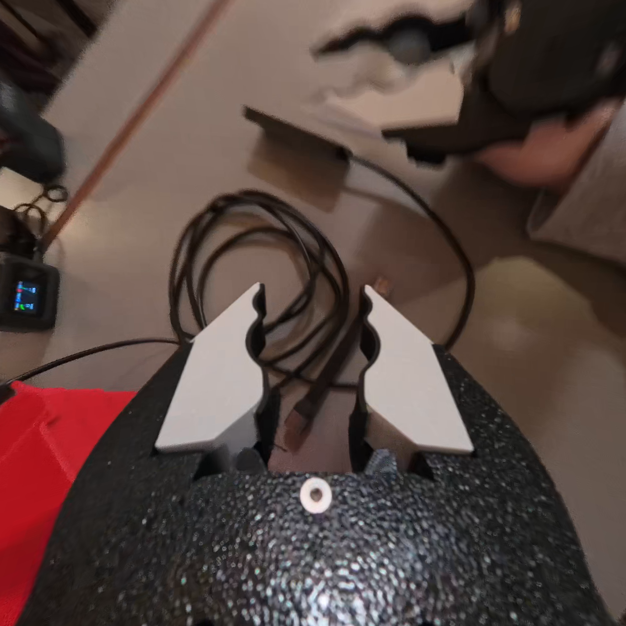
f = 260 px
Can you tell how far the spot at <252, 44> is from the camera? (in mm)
298 mm.
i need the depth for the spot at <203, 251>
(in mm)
267 mm.
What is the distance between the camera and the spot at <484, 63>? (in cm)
12.8 cm.
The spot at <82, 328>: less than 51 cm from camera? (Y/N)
Y.
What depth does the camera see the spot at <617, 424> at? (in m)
0.167 m.
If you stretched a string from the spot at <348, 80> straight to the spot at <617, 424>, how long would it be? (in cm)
35.2 cm.
